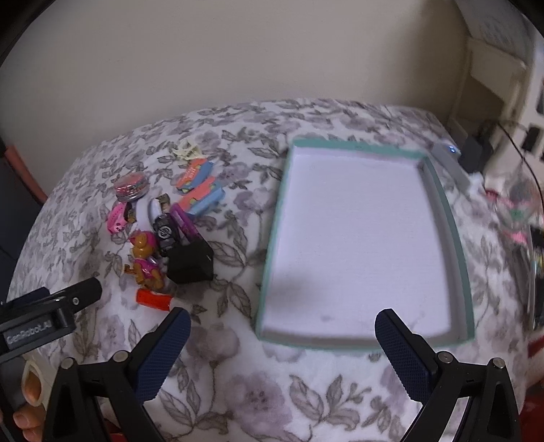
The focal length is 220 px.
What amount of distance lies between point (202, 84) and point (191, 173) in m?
0.348

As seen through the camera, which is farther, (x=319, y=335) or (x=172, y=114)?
(x=172, y=114)

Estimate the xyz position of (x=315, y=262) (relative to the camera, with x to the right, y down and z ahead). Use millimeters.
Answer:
(49, 46, 242)

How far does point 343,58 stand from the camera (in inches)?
16.49

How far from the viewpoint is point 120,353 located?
0.059 m

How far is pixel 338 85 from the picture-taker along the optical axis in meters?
0.476

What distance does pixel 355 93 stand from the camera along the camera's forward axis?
0.482 meters

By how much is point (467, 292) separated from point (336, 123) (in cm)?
37.8

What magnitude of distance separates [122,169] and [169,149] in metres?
0.141

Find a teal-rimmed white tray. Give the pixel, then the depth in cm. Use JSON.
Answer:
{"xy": [275, 242], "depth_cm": 24.7}

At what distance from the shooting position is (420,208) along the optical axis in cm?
26.5

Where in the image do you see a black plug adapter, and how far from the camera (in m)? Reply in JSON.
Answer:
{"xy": [191, 262], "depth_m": 0.232}

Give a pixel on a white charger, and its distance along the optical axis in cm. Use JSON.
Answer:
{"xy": [453, 159], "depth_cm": 29.0}

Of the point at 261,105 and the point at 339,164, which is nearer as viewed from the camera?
the point at 339,164

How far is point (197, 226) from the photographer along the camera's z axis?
0.984ft

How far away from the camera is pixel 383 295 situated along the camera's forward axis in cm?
20.7

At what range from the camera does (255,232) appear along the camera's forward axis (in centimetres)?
28.0

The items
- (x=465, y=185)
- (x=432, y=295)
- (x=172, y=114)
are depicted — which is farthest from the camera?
(x=172, y=114)

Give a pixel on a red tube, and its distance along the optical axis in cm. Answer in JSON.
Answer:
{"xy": [152, 299], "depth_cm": 21.7}

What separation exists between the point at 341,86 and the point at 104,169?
26.13 inches

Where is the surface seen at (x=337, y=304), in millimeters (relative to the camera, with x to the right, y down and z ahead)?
(67, 85, 210)
